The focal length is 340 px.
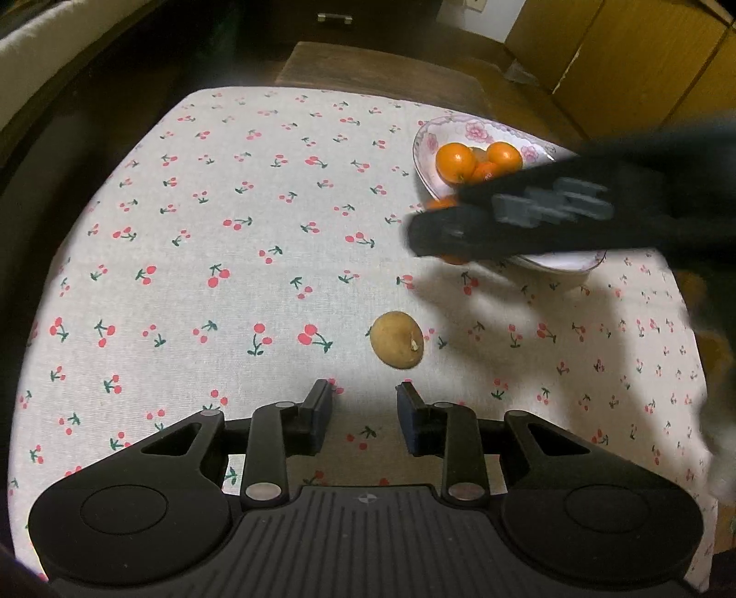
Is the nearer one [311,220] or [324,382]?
[324,382]

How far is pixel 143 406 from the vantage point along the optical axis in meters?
0.144

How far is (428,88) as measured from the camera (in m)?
0.370

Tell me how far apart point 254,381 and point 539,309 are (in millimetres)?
199

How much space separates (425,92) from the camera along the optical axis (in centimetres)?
36.1

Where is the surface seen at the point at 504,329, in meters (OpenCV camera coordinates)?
(0.091, 0.013, 0.215)

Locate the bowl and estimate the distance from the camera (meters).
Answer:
(428, 147), 0.260 meters

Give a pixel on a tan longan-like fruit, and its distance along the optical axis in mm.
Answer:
(397, 339), 175 mm

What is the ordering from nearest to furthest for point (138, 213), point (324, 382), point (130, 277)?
point (324, 382)
point (130, 277)
point (138, 213)

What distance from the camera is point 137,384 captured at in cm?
14.8

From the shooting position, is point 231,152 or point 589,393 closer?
point 589,393

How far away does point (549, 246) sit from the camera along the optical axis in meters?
0.080

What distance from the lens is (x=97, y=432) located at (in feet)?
0.424

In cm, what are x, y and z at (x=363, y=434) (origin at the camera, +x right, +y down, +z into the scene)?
(-0.2, 6.3, 16.7)

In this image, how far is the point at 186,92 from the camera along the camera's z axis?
447 mm

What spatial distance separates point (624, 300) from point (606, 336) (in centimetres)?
6.1

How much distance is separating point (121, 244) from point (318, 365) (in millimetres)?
154

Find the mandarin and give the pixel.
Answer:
(439, 203)

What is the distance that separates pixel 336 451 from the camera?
0.160 meters

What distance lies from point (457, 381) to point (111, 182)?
0.299 meters

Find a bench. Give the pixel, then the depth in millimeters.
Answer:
(193,276), 184 millimeters
